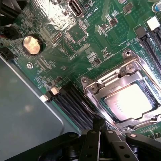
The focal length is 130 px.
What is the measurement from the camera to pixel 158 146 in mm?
81

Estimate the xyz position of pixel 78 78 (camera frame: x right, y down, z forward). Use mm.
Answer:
(-2, -3, 158)

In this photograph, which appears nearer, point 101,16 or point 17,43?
point 101,16

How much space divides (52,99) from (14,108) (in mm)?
42

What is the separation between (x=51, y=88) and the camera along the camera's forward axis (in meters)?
0.176

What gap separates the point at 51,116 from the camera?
7.11 inches

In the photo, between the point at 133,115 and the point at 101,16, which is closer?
the point at 101,16

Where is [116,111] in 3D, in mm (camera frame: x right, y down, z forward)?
(43, 37, 154)

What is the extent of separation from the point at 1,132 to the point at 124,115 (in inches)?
5.15

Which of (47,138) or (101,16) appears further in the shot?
(47,138)

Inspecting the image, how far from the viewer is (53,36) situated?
0.142 m

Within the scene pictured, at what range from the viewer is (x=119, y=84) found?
0.454 feet

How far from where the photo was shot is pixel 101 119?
13.8 cm

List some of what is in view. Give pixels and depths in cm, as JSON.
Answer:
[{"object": "coin battery", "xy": [32, 45], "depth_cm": 14.9}, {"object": "cpu", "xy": [128, 100], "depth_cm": 14.4}, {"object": "green motherboard", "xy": [82, 37], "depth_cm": 13.4}, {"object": "metal-framed socket", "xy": [129, 69], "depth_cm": 13.0}]

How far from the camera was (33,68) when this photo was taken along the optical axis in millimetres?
169

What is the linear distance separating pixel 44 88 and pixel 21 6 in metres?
0.099

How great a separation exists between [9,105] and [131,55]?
0.451 ft

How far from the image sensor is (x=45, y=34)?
5.67 inches
